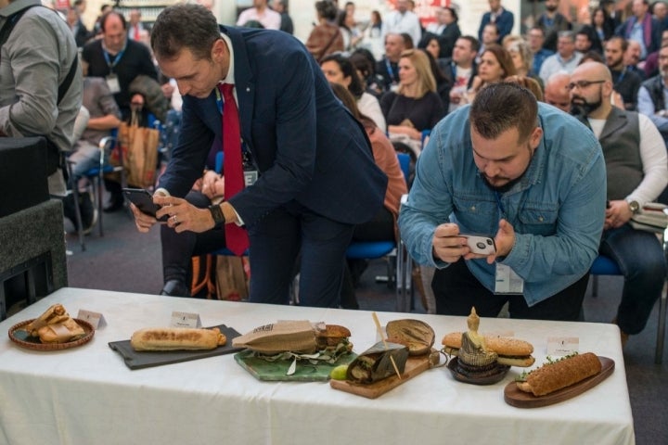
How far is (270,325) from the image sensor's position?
1896 mm

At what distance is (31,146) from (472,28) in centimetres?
1063

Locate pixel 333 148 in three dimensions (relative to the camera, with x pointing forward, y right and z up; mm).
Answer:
(2479, -1, 218)

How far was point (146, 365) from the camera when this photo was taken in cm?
183

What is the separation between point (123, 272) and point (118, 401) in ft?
10.4

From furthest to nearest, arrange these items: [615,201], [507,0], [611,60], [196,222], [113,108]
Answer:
[507,0]
[611,60]
[113,108]
[615,201]
[196,222]

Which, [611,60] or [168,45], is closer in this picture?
[168,45]

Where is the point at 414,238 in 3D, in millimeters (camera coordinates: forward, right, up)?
(2244, 215, -43)

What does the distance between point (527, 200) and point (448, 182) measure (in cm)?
22

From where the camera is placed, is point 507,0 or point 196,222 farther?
point 507,0

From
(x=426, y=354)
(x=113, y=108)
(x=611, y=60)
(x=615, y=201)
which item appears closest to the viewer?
(x=426, y=354)

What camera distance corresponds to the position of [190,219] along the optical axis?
7.16ft

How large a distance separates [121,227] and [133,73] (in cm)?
120

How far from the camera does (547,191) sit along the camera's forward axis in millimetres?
2182

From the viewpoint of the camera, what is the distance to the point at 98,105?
5727 mm

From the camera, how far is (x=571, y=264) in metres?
2.16

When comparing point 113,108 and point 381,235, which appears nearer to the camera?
point 381,235

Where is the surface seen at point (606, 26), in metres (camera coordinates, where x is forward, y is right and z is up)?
(10.26, 3.33, 2.40)

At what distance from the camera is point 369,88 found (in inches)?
247

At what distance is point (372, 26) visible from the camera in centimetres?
1095

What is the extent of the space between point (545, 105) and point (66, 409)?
4.77 feet

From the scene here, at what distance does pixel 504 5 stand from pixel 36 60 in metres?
10.3

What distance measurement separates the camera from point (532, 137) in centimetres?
206
